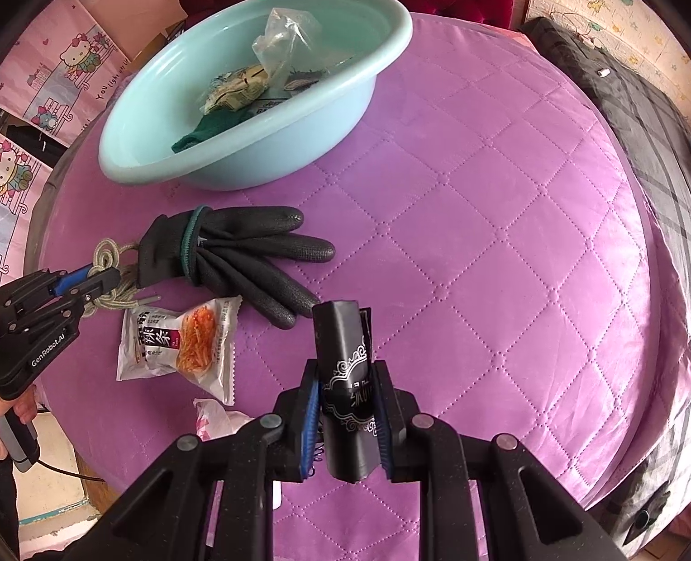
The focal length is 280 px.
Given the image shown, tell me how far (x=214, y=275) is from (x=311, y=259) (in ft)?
0.221

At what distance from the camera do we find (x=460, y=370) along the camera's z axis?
0.158 meters

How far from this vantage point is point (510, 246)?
0.168 metres

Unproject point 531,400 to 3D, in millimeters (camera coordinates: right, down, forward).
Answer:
(125, 78, 143)

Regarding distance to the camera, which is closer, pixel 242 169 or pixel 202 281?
pixel 242 169

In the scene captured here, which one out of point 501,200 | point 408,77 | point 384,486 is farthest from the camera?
point 408,77

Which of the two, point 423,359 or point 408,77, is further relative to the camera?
point 408,77

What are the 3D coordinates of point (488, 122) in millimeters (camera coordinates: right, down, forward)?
(125, -142, 194)

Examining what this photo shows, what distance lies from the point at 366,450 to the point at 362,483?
0.087m

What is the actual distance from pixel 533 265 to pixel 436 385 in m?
0.107

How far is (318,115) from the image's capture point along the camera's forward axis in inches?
5.59

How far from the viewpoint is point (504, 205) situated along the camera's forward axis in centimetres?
17.5

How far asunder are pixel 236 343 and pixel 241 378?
0.085ft

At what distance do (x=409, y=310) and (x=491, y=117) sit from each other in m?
0.192

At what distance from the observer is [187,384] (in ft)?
0.624

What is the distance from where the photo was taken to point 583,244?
0.157 metres

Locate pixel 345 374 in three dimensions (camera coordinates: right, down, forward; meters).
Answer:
(0.000, 0.035, 0.101)

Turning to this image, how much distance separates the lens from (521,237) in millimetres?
168

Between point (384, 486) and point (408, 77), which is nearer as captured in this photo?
point (384, 486)

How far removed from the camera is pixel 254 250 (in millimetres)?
177

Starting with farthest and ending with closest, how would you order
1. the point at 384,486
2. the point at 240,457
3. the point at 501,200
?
the point at 501,200, the point at 384,486, the point at 240,457

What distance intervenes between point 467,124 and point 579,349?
0.201 meters

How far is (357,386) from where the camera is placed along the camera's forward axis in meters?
0.102
